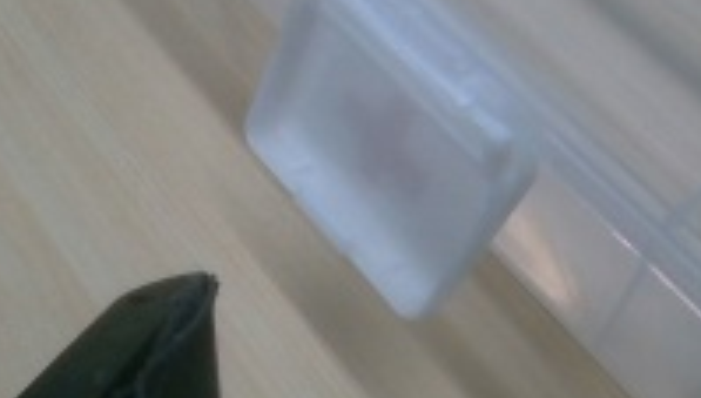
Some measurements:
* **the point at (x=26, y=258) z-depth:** 25 cm
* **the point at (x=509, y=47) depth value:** 26 cm
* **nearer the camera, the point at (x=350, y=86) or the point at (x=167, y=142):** The point at (x=350, y=86)
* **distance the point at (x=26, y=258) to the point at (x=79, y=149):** 4 cm
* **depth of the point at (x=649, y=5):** 26 cm
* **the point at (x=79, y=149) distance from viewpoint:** 27 cm
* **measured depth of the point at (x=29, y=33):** 29 cm
